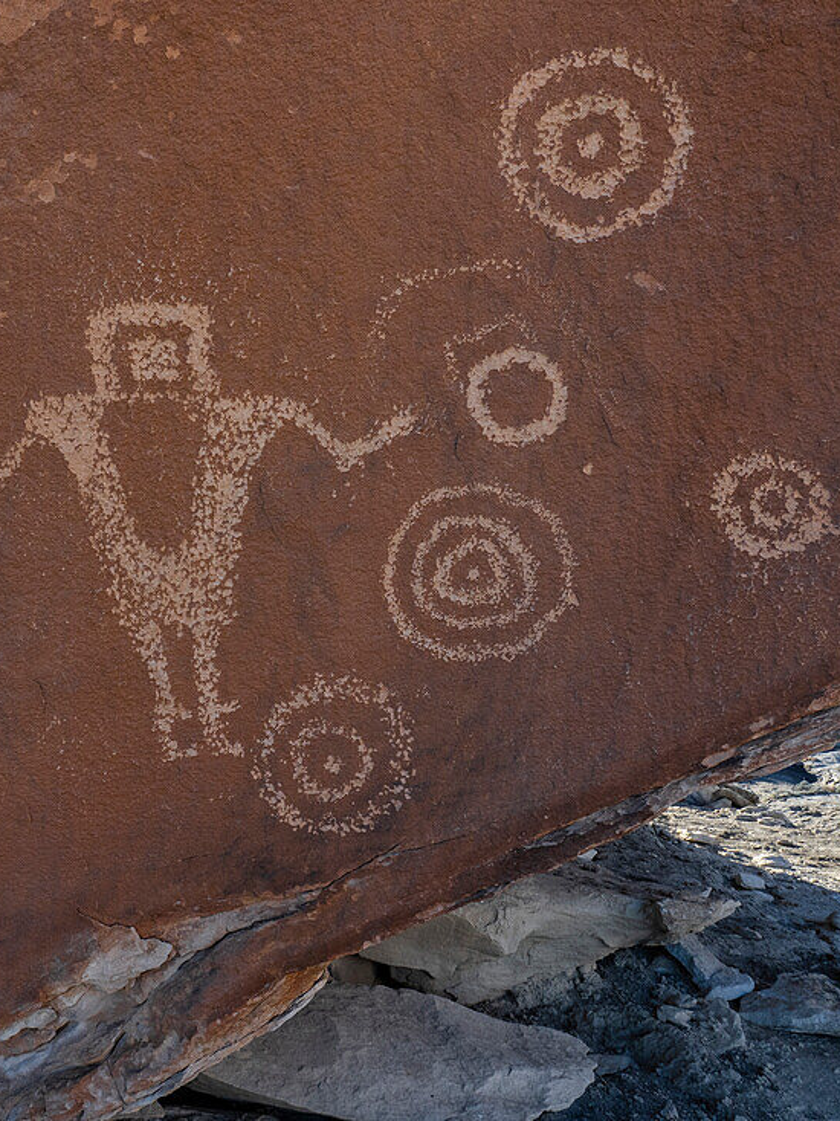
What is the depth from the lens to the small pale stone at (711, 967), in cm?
229.5
